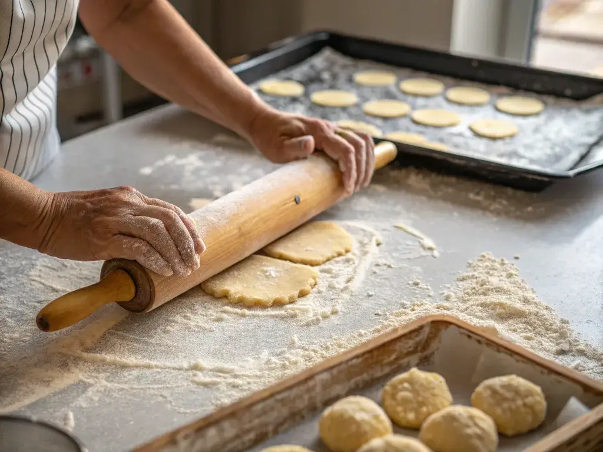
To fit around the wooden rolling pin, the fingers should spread 0.058 m.
